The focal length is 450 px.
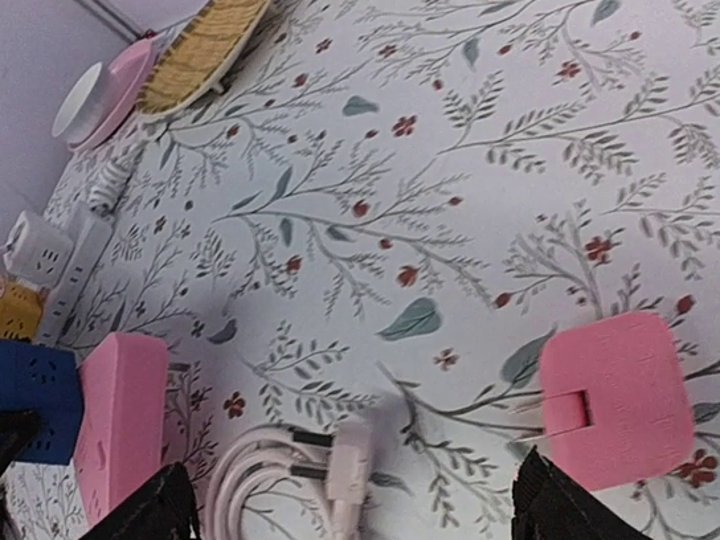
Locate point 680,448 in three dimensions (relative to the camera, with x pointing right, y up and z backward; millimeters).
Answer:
(116, -65, -126)

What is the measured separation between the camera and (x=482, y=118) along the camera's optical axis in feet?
0.797

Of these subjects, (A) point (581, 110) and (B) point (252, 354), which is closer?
(A) point (581, 110)

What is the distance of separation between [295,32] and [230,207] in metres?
0.191

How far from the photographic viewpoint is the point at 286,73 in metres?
0.362

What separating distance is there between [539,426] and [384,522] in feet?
0.272

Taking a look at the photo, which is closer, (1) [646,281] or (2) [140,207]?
(1) [646,281]

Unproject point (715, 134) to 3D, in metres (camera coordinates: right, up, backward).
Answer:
(0.177, 0.066, -0.169)

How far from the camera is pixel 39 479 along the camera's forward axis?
0.348 metres

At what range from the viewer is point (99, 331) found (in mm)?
366

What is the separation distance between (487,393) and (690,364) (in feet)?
0.295

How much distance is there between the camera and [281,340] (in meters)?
0.257

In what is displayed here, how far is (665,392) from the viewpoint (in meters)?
0.137

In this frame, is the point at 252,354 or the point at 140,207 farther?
the point at 140,207

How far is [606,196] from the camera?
191 millimetres

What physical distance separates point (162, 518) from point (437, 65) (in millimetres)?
289

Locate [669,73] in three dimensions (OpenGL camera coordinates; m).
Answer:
(0.170, 0.106, -0.191)

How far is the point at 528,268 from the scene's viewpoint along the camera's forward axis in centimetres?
20.0

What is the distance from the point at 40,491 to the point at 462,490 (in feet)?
1.386

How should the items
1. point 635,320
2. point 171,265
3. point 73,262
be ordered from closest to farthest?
point 635,320, point 171,265, point 73,262

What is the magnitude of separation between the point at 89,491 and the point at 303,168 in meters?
0.248

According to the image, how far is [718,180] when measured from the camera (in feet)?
0.535

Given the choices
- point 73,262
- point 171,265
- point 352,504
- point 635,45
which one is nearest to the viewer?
point 352,504
